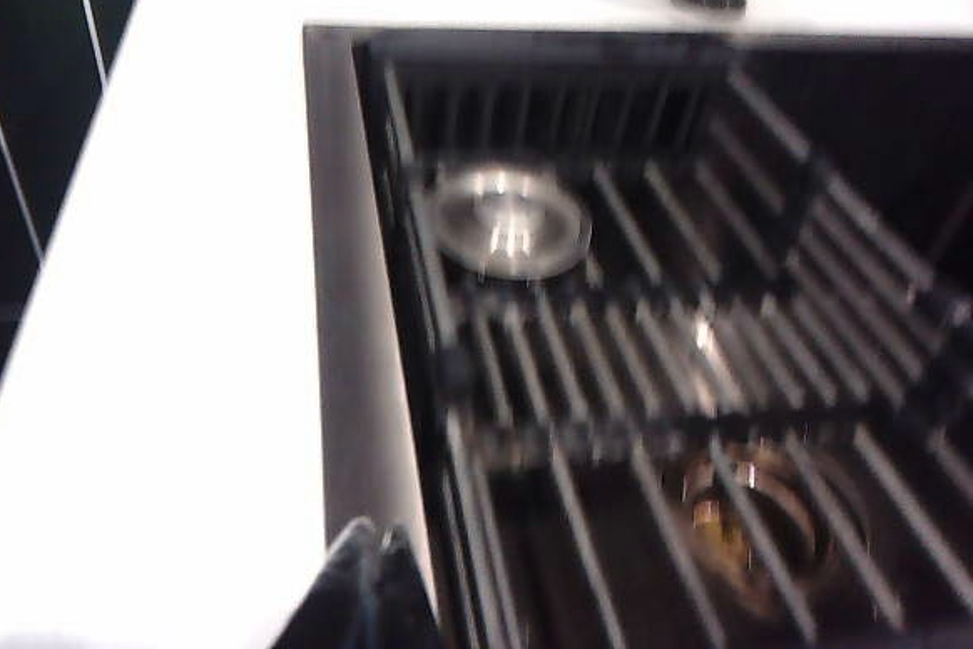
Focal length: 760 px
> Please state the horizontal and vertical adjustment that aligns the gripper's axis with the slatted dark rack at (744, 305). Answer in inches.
The gripper should go 5.8 in right and 4.8 in down.
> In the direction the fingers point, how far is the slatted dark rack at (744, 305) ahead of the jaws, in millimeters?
246 mm forward.
